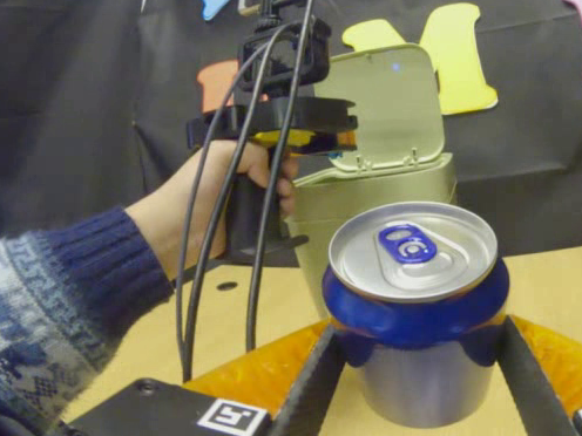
From the camera's point of view, is the bin at column 376, row 188 more than 23 cm away?
Yes.
How distant is the bin at column 376, row 188 from the point at column 244, row 416?
32.8 cm.
how far is the point at column 113, row 69 from the point at column 446, row 184 in real life
115.2 cm.
depth from camera for the point at column 411, row 253
11.3 cm.
The point at column 464, row 72 and the point at column 411, row 253: distance?
78.1 cm.
How much distance separates the camera from the point at column 244, row 416?
8.5 cm.
Tell me how far into the scene the point at column 286, row 256 sits, measured from the camera.
104.4 cm.
how far between the point at column 286, row 256 and the point at column 393, row 410
91.2 cm.
